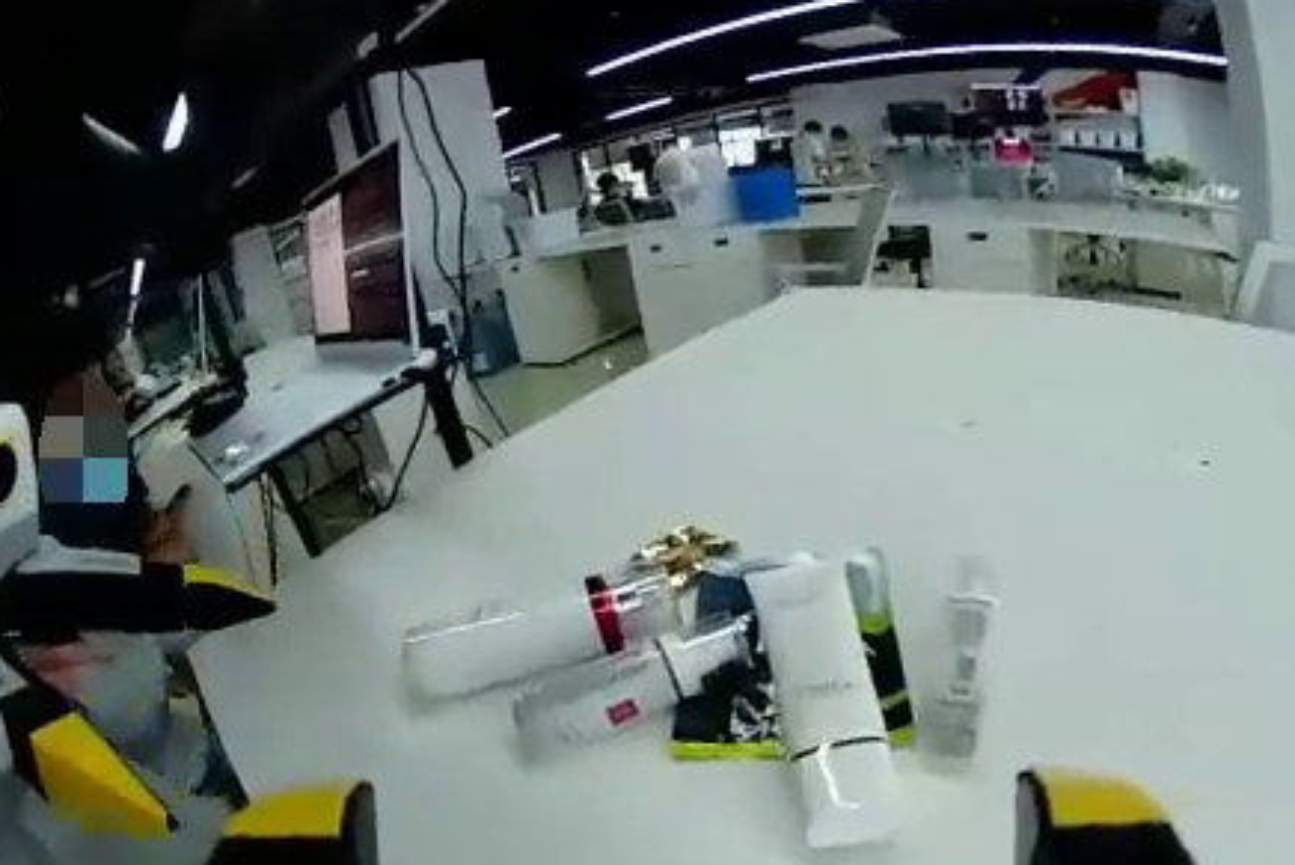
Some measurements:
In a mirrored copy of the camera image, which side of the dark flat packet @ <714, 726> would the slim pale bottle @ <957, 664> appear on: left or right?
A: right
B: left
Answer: B
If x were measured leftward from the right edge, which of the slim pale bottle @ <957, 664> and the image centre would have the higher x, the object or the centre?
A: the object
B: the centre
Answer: B
